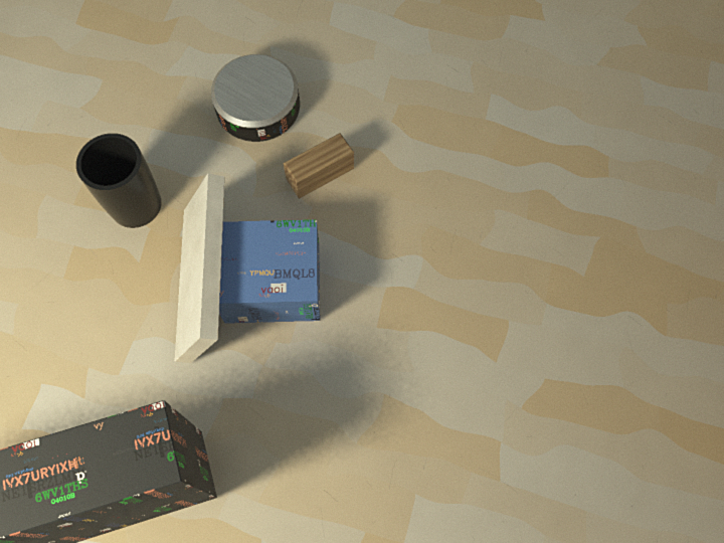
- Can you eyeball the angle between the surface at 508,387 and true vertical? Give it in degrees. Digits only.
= 90
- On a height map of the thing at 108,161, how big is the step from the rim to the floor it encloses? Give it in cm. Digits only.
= 7.5
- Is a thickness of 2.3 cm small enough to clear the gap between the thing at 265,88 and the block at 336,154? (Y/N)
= Y
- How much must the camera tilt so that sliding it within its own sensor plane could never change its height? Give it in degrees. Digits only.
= 21
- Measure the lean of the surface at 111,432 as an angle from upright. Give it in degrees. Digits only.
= 90
